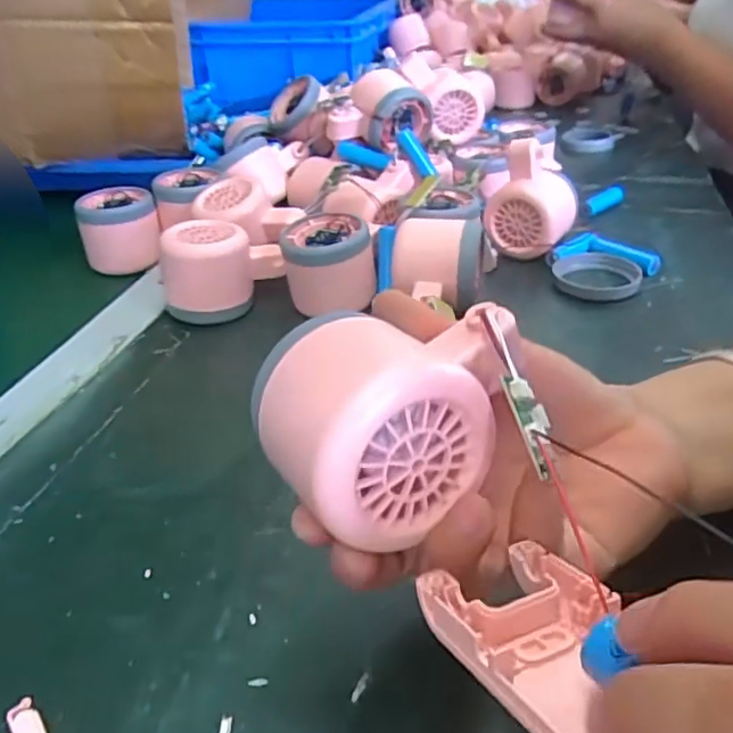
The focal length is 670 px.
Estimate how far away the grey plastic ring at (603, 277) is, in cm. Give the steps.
Edges: (552, 278), (644, 278)
Real size ≈ 6.5 cm
Apparent size = 644 − 552 = 92 px
Distance = focal length × real size / apparent size = 670 × 6.5 / 92 = 47.3 cm
